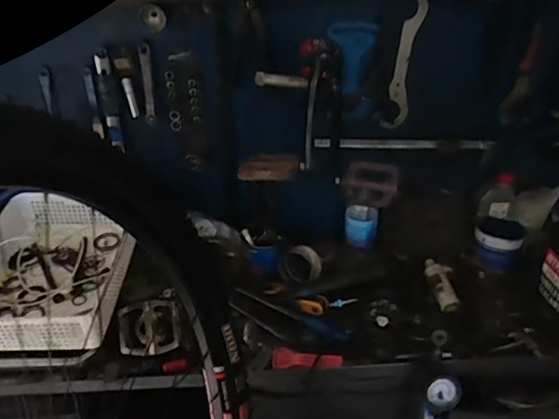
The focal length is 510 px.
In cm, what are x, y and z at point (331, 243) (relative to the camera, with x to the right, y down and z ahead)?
(12.7, 8.2, 124.8)

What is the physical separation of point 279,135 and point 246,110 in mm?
88

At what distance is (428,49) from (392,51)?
0.283 feet

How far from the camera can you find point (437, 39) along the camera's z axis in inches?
41.16

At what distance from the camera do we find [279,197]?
1.23 metres

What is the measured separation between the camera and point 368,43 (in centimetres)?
103.7

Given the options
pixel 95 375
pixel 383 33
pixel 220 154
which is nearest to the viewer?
pixel 95 375

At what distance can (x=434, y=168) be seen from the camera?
1.16 m

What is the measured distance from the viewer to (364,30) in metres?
1.03

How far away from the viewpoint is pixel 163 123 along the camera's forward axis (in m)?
1.06

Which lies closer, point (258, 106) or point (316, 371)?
point (316, 371)

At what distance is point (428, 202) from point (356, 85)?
0.32 metres

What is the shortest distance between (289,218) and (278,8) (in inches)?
19.43

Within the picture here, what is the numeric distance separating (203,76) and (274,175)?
14.58 inches

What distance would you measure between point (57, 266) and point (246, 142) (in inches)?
18.37

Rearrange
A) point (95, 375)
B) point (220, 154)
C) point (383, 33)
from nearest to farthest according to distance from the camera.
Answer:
point (95, 375) → point (383, 33) → point (220, 154)

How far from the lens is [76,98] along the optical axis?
1050 millimetres

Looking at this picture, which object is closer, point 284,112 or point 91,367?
point 91,367

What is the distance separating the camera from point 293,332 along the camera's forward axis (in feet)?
3.13

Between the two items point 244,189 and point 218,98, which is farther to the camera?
point 244,189

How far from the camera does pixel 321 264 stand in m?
1.09

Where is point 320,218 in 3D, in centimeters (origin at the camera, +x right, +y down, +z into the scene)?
(9.9, 2.1, 123.2)

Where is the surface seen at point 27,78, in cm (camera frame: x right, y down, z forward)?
(-50.7, -26.5, 103.2)
